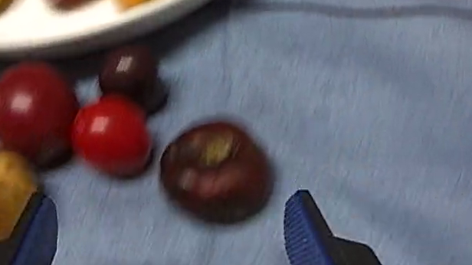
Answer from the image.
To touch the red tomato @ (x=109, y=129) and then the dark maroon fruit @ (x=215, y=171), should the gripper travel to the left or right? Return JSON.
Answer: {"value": "right"}
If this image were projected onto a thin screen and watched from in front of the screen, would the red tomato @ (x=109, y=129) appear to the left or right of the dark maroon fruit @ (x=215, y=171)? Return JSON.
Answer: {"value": "left"}
